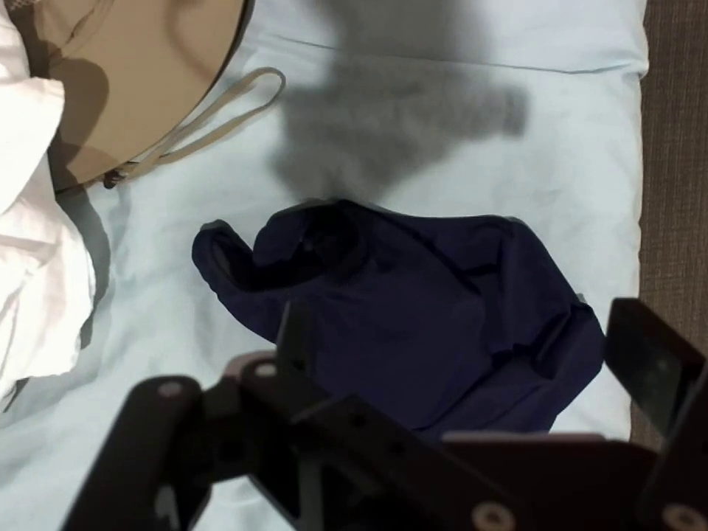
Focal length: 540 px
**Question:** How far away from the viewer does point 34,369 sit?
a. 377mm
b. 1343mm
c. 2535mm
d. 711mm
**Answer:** a

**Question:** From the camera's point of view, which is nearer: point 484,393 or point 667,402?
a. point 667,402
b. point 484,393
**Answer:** a

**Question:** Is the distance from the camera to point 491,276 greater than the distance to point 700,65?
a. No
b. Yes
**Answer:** a

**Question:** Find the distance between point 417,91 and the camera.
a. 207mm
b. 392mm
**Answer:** b

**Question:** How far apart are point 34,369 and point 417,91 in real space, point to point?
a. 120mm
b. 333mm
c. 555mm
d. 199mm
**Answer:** b

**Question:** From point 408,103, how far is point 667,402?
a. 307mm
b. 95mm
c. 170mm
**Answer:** a

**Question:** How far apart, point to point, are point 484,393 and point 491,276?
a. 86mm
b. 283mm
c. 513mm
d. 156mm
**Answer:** a

